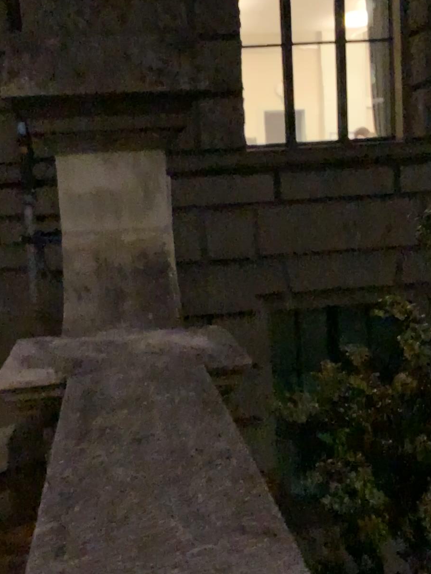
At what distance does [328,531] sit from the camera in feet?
8.57

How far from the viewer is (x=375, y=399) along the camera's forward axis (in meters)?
2.12

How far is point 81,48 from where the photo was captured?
9.24 feet

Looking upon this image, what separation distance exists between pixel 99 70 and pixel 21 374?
127 centimetres

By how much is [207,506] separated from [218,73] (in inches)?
78.2

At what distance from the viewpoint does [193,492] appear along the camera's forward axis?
43.9 inches

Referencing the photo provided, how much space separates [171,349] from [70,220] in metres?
0.99

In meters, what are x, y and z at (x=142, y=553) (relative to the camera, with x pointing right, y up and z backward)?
(-0.09, -0.33, -0.95)

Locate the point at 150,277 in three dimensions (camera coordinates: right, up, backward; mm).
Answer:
(-233, 33, -2712)

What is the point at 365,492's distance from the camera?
200cm

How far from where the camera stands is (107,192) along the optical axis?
9.21 ft

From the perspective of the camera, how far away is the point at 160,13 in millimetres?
2999

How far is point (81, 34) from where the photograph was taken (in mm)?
2925

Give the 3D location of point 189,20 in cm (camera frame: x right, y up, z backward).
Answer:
(-10, 102, -289)

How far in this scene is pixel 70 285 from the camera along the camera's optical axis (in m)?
2.69

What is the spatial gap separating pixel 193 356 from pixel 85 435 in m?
0.54
